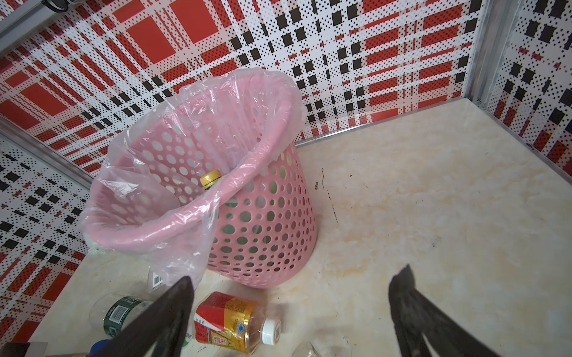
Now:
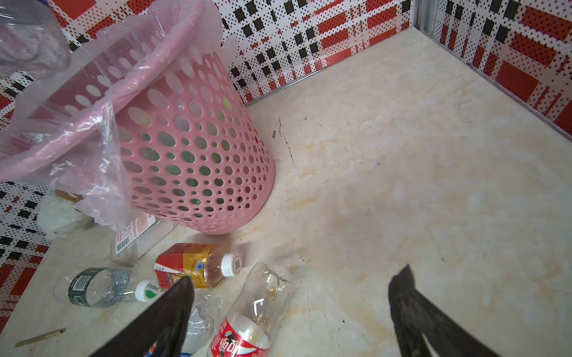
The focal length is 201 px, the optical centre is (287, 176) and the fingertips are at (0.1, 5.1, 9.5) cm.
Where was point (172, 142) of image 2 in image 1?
[249, 218]
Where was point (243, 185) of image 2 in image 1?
[293, 248]
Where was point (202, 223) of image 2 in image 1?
[246, 280]
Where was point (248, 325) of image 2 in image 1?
out of view
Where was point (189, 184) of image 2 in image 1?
[250, 251]
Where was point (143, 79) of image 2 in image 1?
[248, 176]
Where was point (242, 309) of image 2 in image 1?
out of view
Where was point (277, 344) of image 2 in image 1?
out of view
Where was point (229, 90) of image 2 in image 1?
[297, 161]
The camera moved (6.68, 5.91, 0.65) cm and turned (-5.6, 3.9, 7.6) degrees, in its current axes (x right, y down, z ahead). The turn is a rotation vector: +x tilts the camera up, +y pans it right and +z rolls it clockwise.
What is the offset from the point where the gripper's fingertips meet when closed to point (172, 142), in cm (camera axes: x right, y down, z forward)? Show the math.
In image 1: (249, 218)
Lens distortion: small
Without the rotation = (249, 218) rotated by (5.6, -3.9, -7.6) degrees = (240, 204)
Shift in x = 240 - 172 = 68 px
Pixels from centre = 240 - 287 = -47 px
Depth = (focal length × move right - pixels from centre × move ahead) / shift = (201 × 6.68 - (-47) × 0.65) / 68 = (1342.68 - (-30.55)) / 68 = 1373.23 / 68 = 20.2 cm
Right of the camera ≈ -11.6 cm
Down from the camera ≈ -3.2 cm
Offset = (right, down, depth) - fingertips = (-11.6, -3.2, 20.2) - (0.1, 5.1, 9.5) = (-11.7, -8.3, 10.7) cm
Is that point where the fingertips would close? no
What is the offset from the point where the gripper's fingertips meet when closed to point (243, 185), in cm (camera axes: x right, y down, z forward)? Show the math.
In image 1: (293, 248)
Lens distortion: small
Without the rotation = (293, 248) rotated by (5.6, -3.9, -7.6) degrees = (287, 226)
Shift in x = 287 - 243 = 44 px
Pixels from centre = 287 - 287 = 0 px
Depth = (focal length × move right - pixels from centre × move ahead) / shift = (201 × 6.68 - 0 × 0.65) / 44 = (1342.68 - 0) / 44 = 1342.68 / 44 = 30.5 cm
Right of the camera = (x - centre x) × depth / focal length = (243 - 287) × 30.5 / 201 = -6.7 cm
Down from the camera = (y - centre y) × depth / focal length = (185 - 176) × 30.5 / 201 = 1.4 cm
Offset = (right, down, depth) - fingertips = (-6.7, 1.4, 30.5) - (0.1, 5.1, 9.5) = (-6.8, -3.7, 21.0) cm
Is that point where the fingertips would close? no
